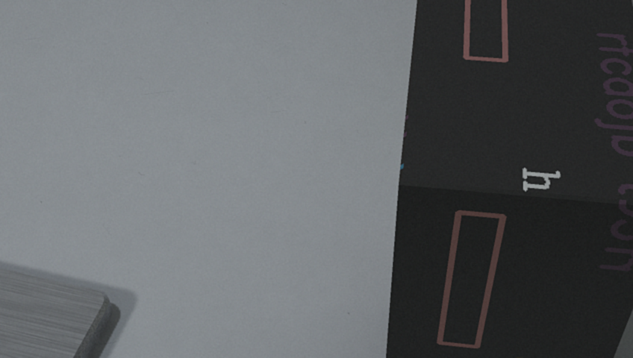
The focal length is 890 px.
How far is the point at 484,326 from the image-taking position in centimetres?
26.5

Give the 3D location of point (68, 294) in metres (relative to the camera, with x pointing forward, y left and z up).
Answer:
(0.408, 0.114, -0.053)

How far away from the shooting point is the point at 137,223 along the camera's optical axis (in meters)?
0.46

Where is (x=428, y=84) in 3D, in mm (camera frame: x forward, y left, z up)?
(255, -32, 27)

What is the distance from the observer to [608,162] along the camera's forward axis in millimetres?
232

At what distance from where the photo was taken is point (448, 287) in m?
0.26

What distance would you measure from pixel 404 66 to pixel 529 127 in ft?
1.00

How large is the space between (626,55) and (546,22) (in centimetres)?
2.7

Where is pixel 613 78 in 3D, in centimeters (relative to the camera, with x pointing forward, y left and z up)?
(25.6, -8.5, 2.9)

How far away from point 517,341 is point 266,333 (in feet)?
0.53

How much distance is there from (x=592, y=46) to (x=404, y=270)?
8.8 centimetres

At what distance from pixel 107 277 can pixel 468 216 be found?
24.5 cm

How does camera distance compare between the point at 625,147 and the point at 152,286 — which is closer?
the point at 625,147

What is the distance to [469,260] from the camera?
0.804 feet

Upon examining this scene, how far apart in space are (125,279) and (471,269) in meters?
0.23

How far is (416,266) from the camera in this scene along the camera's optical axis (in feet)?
0.82

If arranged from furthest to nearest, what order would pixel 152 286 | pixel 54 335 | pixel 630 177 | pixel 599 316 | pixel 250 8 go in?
pixel 250 8
pixel 152 286
pixel 54 335
pixel 599 316
pixel 630 177

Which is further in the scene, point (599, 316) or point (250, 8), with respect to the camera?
point (250, 8)

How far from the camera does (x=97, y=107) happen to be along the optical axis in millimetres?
520

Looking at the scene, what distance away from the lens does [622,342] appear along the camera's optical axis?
40.0 cm

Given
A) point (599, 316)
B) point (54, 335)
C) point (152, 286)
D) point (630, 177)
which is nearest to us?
point (630, 177)

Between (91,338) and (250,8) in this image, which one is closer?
(91,338)

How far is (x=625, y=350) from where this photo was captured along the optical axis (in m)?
0.40
